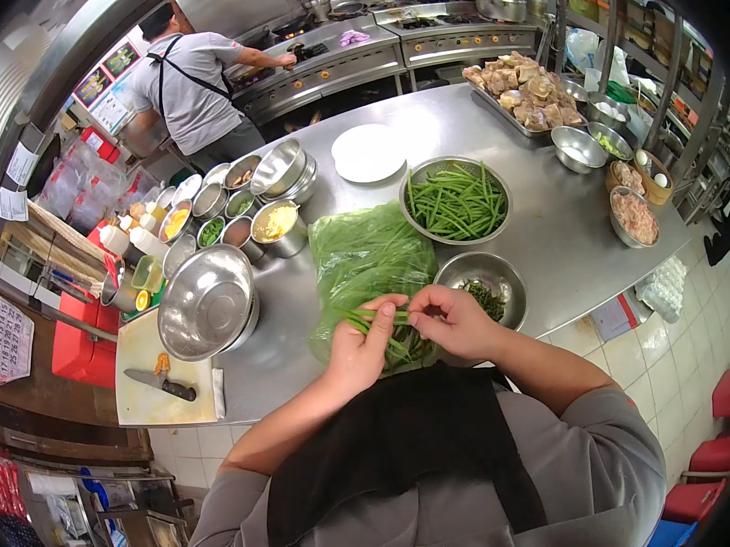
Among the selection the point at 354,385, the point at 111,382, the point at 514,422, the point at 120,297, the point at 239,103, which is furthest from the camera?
the point at 239,103

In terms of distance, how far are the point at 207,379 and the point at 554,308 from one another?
76.1cm

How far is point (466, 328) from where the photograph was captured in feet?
1.019

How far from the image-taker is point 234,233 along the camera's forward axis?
644 mm

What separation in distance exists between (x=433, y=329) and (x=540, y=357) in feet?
0.478

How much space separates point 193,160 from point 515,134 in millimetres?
1443

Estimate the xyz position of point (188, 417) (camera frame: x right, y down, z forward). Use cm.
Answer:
(-40.8, 33.9, 49.7)

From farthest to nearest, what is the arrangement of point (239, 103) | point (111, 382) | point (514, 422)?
1. point (239, 103)
2. point (111, 382)
3. point (514, 422)

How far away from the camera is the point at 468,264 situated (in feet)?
1.663

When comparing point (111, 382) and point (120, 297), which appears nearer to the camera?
point (111, 382)

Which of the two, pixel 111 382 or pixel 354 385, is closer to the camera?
pixel 354 385

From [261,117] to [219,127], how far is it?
624mm

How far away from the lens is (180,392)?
1.645 feet

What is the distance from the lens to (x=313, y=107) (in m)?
1.721

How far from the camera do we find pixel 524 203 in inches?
22.70

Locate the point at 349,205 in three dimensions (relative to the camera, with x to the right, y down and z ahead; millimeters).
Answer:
(-38, -171, 688)

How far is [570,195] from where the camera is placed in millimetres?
570

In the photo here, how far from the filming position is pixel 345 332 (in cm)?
32.5

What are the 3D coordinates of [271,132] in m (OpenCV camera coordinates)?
(-0.705, -1.092, 1.879)

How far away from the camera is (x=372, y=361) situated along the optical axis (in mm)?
311

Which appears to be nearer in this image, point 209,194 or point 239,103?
point 209,194

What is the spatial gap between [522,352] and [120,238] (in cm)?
104.3

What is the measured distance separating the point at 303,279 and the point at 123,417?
0.716 m
